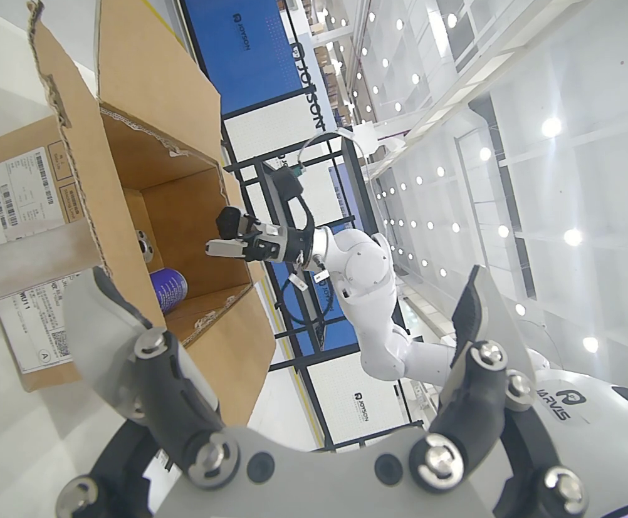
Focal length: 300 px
camera-to-box at (x=150, y=127) distance - 0.33m
lens-to-spot at (x=590, y=230) distance - 2.88m
distance from camera to the spot at (x=592, y=331) - 3.20m
